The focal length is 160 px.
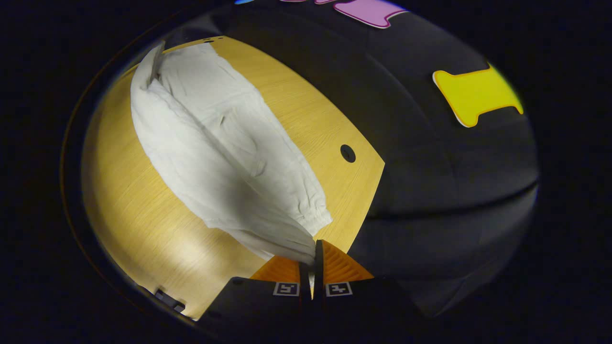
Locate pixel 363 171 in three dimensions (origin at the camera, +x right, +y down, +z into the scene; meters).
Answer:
(0.167, -0.014, 0.430)

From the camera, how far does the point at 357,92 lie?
1.207ft

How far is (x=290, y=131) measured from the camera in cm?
32.7

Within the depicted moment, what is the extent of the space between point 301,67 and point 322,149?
14.11 inches

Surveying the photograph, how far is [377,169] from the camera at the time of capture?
1.578ft

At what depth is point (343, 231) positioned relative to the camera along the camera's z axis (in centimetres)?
30.6

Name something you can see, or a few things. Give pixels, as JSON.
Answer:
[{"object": "trousers", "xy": [215, 143]}]

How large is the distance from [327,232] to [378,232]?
328 millimetres

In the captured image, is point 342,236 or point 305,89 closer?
point 342,236

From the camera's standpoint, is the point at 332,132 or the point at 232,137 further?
the point at 332,132

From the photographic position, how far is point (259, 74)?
34.3 cm

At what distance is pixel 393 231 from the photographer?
17.95 inches

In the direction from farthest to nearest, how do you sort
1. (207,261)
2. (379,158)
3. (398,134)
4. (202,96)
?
(379,158), (398,134), (202,96), (207,261)

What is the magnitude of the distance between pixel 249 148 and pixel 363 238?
0.531 m

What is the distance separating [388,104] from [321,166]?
0.269 meters

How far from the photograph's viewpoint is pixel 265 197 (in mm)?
229

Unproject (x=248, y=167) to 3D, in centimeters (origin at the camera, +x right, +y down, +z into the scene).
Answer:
(-9.5, -1.6, 23.6)

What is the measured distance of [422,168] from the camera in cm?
37.9
